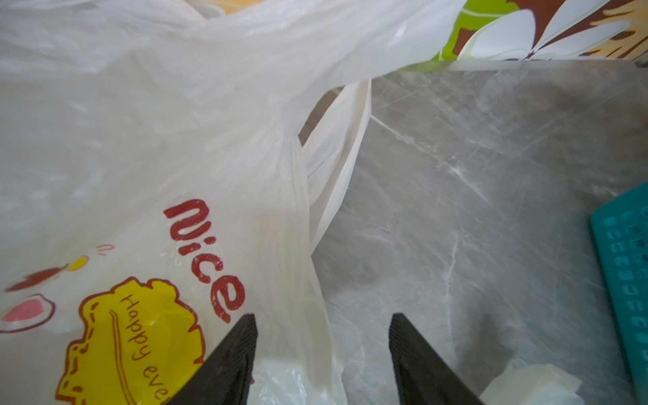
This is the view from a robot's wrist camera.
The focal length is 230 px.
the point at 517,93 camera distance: 26cm
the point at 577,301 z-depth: 19cm
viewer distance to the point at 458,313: 17cm
